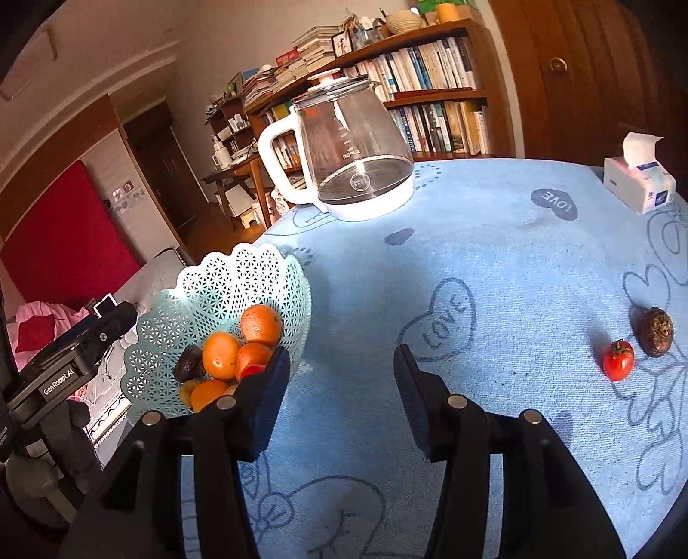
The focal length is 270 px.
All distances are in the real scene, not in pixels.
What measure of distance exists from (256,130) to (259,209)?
0.863m

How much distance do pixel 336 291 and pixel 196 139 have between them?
457.0 cm

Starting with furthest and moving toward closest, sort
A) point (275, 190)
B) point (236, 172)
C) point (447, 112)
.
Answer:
point (275, 190)
point (236, 172)
point (447, 112)

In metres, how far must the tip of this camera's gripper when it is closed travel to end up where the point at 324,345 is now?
0.092

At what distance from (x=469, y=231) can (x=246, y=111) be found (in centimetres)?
191.7

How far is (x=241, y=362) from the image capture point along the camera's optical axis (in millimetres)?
188

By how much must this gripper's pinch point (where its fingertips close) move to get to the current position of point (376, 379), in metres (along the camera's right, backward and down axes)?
(0.024, -0.051, 0.033)

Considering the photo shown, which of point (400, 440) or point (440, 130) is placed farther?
point (440, 130)

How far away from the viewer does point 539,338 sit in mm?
150

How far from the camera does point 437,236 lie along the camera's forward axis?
268 millimetres

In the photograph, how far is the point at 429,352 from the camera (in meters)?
0.181

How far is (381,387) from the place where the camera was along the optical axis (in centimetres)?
17.5

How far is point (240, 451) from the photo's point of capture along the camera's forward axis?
0.061 m

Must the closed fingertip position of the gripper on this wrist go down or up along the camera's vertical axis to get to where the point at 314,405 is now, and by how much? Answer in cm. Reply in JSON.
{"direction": "down", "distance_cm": 5.4}

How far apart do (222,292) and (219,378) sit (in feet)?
0.376

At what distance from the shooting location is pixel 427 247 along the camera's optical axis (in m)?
0.261

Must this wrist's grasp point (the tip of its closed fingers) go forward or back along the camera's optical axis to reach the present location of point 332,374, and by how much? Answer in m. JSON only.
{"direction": "forward", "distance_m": 0.067}

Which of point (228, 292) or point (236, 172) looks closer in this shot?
point (228, 292)

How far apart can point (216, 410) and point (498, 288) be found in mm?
214

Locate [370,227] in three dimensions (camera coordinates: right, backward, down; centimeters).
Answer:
(3.5, -32.4, -6.9)

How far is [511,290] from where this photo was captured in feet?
0.617

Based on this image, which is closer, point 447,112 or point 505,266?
point 505,266

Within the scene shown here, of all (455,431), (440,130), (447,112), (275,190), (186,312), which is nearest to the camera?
(455,431)

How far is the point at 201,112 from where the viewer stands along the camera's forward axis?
2.664 metres

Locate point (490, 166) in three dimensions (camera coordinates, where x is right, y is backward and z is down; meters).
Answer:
(0.237, -0.345, -0.185)

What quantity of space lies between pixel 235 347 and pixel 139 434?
0.161m

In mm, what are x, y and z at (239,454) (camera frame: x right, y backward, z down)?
(-30, -61, 50)
